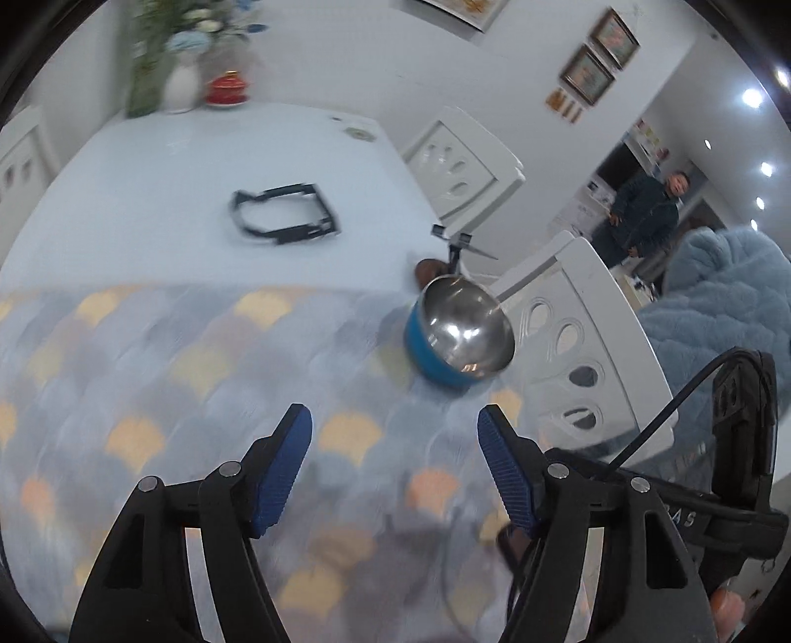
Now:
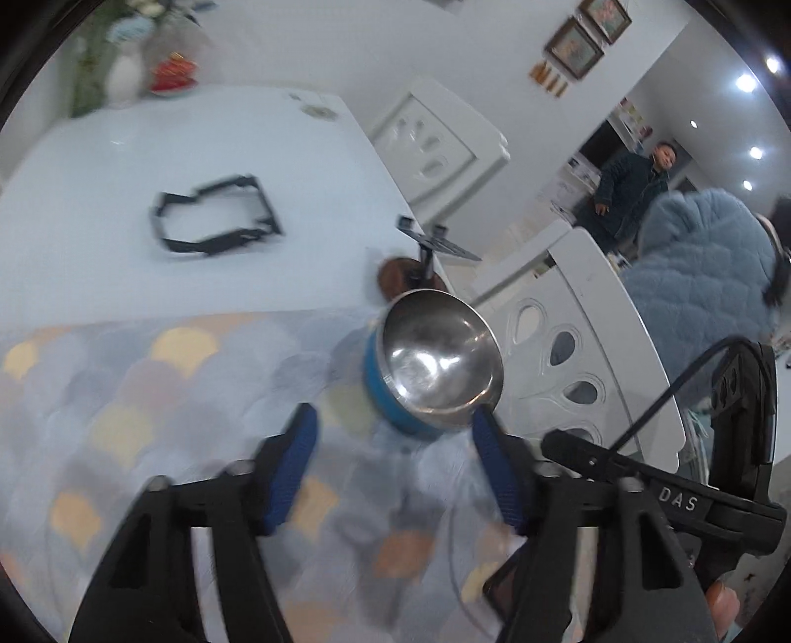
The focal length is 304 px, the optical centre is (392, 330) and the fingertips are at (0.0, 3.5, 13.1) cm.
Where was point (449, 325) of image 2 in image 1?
[470, 303]
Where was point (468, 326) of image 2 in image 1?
[485, 305]
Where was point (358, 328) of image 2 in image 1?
[400, 306]
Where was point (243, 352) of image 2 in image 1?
[311, 315]
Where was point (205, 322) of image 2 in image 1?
[281, 290]
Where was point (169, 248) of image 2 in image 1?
[245, 235]
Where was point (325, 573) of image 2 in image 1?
[367, 494]
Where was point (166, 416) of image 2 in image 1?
[243, 358]
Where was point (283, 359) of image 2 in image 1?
[343, 323]
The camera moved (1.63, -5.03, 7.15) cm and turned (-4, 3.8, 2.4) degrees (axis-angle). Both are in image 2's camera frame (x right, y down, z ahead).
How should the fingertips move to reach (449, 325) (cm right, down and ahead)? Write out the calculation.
In image 1: (470, 303)
Lens distortion: small
Without the rotation = (470, 303) rotated by (4, -3.8, -2.4) degrees = (448, 279)
Disparity in y = 279 - 325 = -46 px
Pixels from centre = 279 - 330 = -51 px
Depth = (focal length * move down - pixels from centre * move ahead) / disparity = (304 * (-5.03) - (-51) * 7.15) / (-46) = (-1529.12 - (-364.65)) / (-46) = -1164.47 / (-46) = 25.3 cm
Right of the camera = (x - centre x) * depth / focal length = (449 - 392) * 25.3 / 304 = 4.7 cm
Down from the camera = (y - centre y) * depth / focal length = (325 - 330) * 25.3 / 304 = -0.4 cm
Offset = (right, down, depth) - fingertips = (4.7, -0.4, 25.3) - (0.0, 3.5, 13.1) = (4.7, -3.9, 12.2) cm
Between the fingers? no
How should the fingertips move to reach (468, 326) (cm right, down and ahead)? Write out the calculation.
In image 1: (485, 305)
Lens distortion: small
Without the rotation = (485, 305) rotated by (4, -3.8, -2.4) degrees = (462, 281)
Disparity in y = 281 - 326 = -45 px
Pixels from centre = 281 - 330 = -49 px
Depth = (focal length * move down - pixels from centre * move ahead) / disparity = (304 * (-5.03) - (-49) * 7.15) / (-45) = (-1529.12 - (-350.35)) / (-45) = -1178.77 / (-45) = 26.2 cm
Right of the camera: about 6.7 cm
Down from the camera: about -0.3 cm
Offset = (right, down, depth) - fingertips = (6.7, -0.3, 26.2) - (0.0, 3.5, 13.1) = (6.7, -3.8, 13.1) cm
Between the fingers? no
